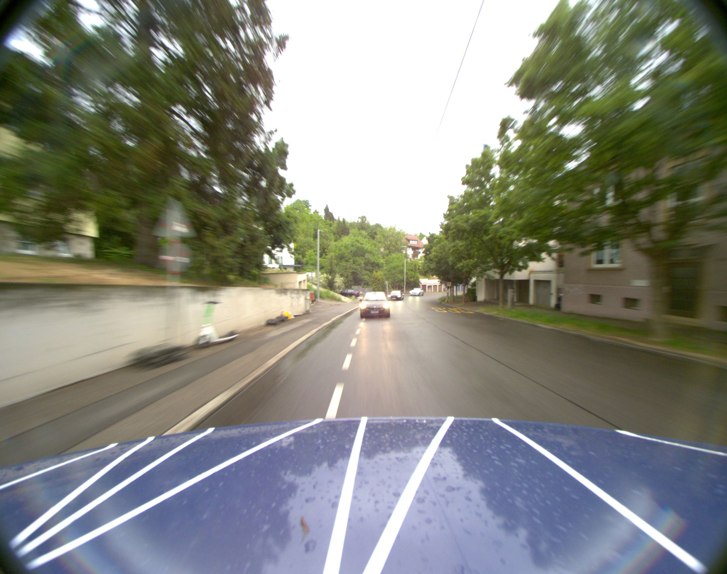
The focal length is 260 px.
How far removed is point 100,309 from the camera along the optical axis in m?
4.23

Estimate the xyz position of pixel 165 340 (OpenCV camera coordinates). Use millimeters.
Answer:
(-3914, 992, 5003)

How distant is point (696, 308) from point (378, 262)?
156 feet

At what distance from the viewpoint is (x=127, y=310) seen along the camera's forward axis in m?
4.68

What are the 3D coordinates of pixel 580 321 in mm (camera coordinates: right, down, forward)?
(9653, 1430, 11412)

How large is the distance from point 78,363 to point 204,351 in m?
2.44

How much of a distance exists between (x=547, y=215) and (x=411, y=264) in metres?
54.0

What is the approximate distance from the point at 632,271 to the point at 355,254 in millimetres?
48619

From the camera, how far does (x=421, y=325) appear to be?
1117cm

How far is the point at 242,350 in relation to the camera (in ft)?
22.0

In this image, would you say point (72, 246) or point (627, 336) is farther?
point (72, 246)

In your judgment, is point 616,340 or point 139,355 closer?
point 139,355

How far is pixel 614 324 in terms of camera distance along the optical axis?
11.0 metres

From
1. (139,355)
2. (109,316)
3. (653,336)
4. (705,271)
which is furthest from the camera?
(705,271)

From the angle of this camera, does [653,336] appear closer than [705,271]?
Yes

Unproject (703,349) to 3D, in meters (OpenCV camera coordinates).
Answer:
(9.05, 1.60, 6.82)

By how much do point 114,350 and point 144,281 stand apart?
3.23 m

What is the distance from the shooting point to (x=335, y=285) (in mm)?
36565

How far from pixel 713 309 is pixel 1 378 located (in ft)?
57.4

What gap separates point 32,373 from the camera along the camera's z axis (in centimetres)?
336

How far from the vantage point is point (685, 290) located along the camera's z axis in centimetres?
1148

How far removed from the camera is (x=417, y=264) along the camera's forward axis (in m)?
70.3

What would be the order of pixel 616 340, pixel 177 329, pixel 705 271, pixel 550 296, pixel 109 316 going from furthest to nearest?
pixel 550 296, pixel 705 271, pixel 616 340, pixel 177 329, pixel 109 316
